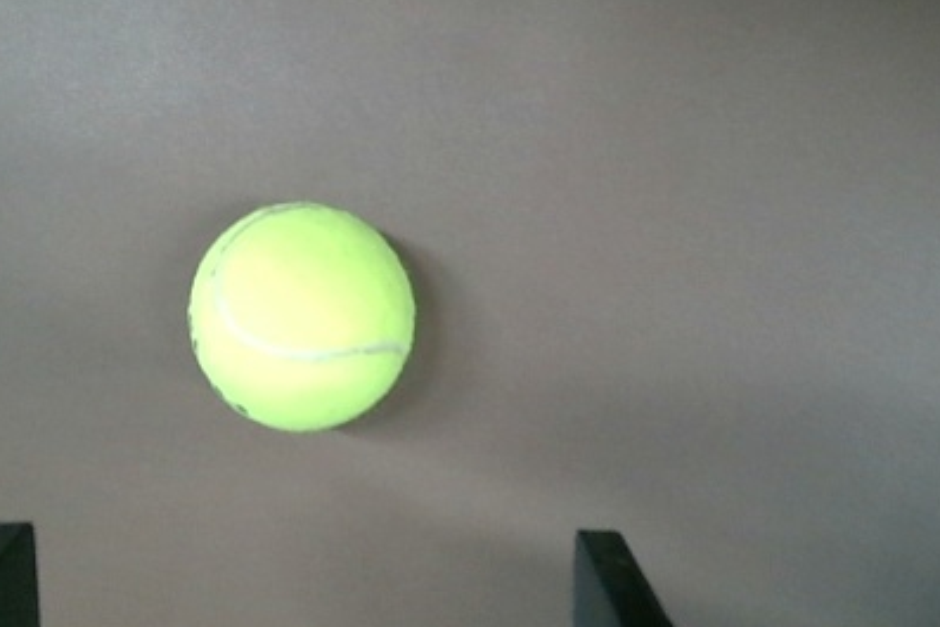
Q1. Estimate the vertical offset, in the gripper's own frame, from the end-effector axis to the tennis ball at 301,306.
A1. Up by 24 mm.

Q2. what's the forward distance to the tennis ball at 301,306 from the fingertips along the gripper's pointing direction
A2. Approximately 93 mm.

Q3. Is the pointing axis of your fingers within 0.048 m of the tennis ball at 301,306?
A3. Yep.

